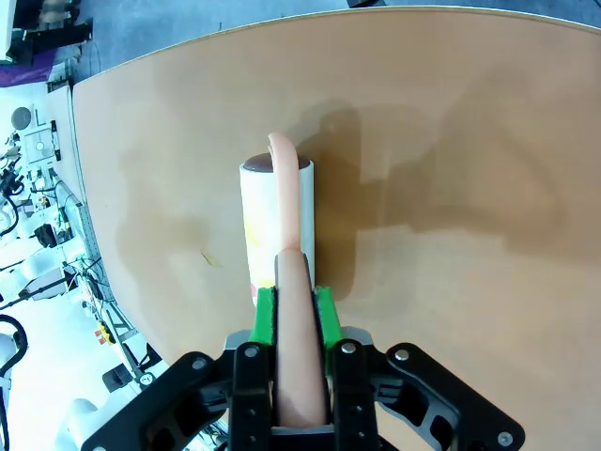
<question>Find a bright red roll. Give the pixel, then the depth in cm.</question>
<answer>Bright red roll not found.</answer>
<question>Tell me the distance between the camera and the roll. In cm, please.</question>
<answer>18.6</answer>
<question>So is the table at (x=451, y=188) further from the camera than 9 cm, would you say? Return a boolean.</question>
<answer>True</answer>
